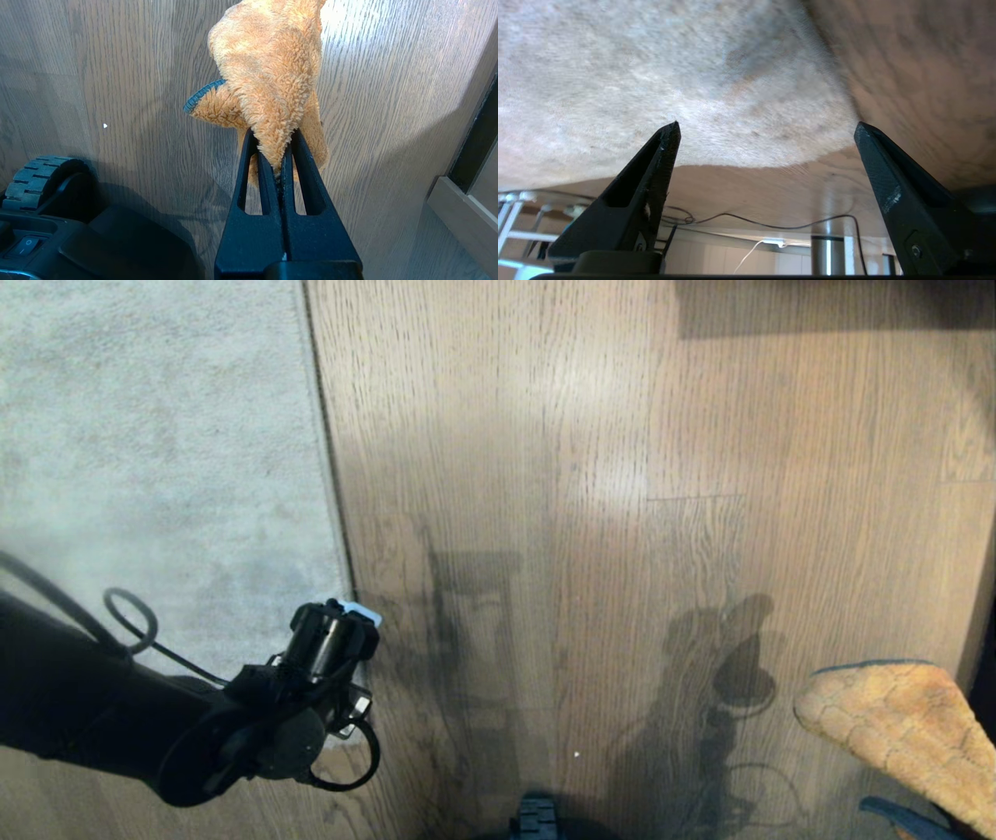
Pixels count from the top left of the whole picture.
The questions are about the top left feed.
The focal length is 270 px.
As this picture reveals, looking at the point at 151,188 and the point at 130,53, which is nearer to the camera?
the point at 130,53

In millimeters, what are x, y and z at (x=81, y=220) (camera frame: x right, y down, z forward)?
(-295, 141, 472)

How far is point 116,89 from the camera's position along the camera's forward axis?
437mm

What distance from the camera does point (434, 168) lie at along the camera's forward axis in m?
0.475

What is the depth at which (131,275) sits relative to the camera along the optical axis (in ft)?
1.168

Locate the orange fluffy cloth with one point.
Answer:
(271, 58)

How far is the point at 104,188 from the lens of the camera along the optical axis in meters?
0.521

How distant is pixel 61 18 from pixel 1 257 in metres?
0.326

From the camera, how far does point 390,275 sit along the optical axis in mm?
588

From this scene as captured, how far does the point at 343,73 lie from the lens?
414 mm

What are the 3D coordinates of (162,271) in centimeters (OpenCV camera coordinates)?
(-13.8, 21.0, 42.8)

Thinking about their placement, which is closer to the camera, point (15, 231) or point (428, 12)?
point (15, 231)

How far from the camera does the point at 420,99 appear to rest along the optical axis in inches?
16.78

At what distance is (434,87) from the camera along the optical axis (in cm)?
41.7

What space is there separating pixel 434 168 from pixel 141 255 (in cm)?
51.6

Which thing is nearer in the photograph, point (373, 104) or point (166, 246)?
point (373, 104)

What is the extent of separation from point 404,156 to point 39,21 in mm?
621

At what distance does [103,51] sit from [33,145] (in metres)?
0.237
